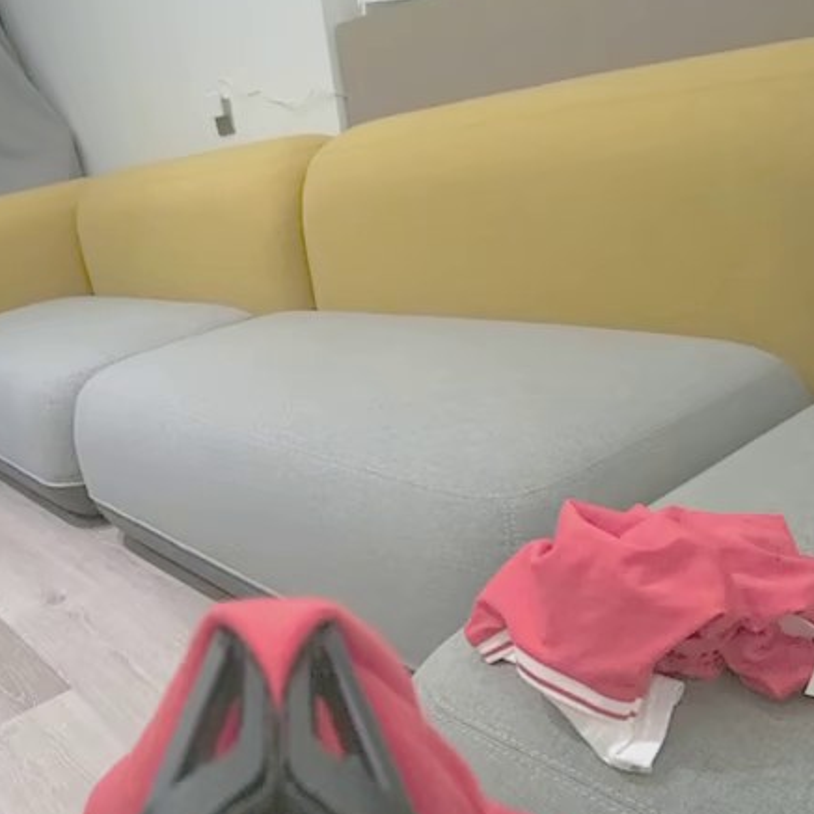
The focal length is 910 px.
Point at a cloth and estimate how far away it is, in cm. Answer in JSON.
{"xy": [643, 602], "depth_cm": 47.9}
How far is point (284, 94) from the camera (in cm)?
235.5
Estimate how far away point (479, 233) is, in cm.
155.3
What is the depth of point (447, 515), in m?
0.94
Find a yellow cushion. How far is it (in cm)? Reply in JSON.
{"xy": [725, 198], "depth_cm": 116.4}
